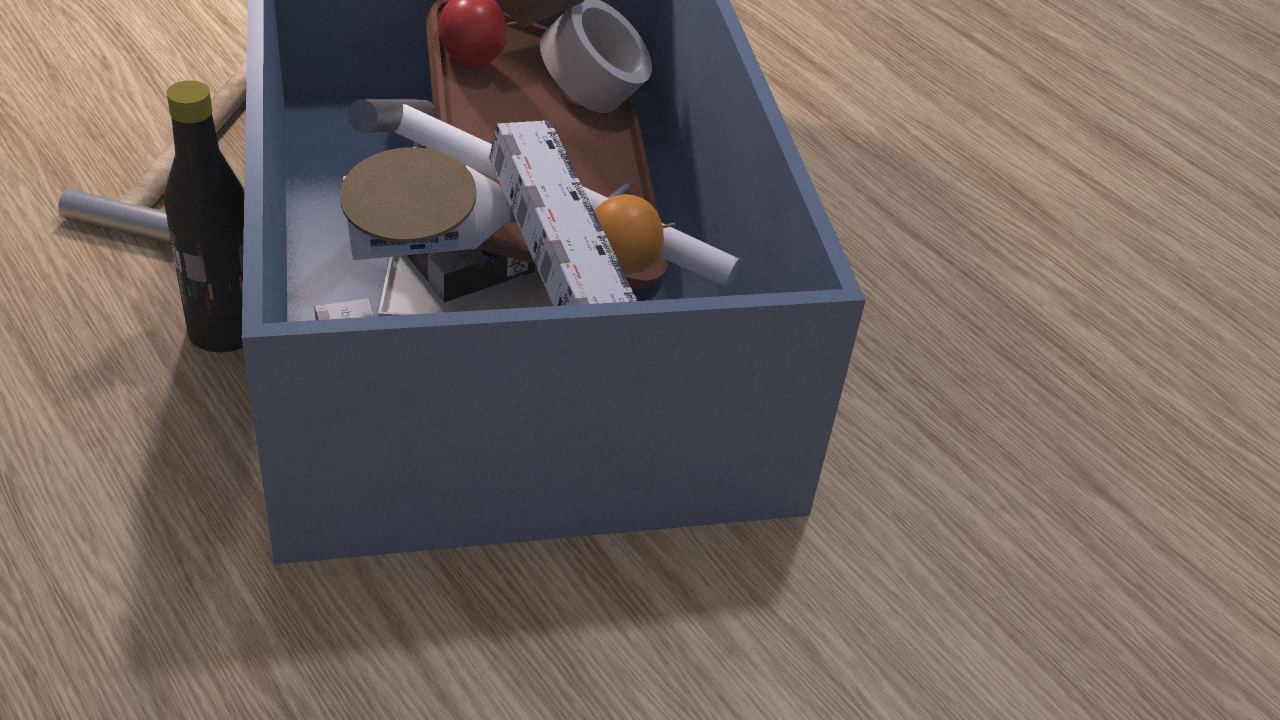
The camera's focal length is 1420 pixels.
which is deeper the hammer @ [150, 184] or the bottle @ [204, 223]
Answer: hammer
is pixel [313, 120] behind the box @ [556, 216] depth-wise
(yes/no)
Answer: Yes
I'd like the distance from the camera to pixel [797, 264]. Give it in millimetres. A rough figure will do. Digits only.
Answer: 1037
